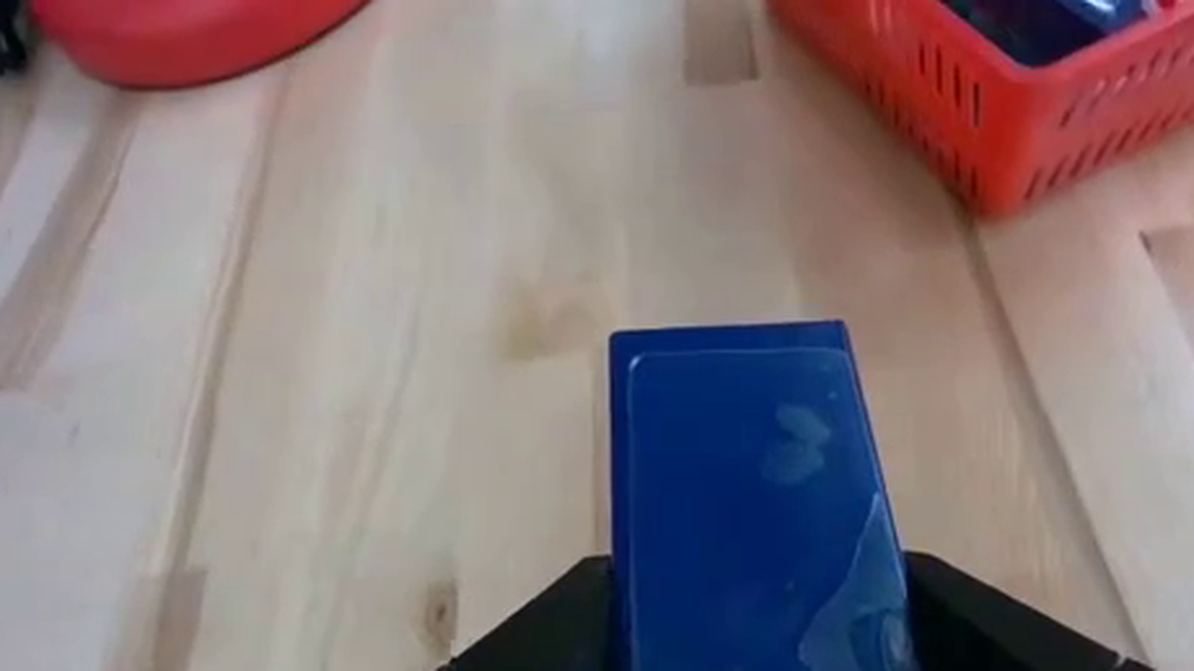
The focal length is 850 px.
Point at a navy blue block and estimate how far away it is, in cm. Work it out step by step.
Location: (760, 573)
Edges: (615, 568), (900, 553)
Span in the image = √((900 − 615)² + (568 − 553)²) = 285 px
True span ≈ 3.3 cm
Distance from the camera = focal length × true span / span in the image = 850 × 3.3 / 285 = 9.8 cm
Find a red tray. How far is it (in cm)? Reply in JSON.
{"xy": [1089, 73], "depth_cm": 17.8}
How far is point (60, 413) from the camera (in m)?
0.238
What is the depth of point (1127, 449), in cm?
18.7
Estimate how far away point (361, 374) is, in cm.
22.9
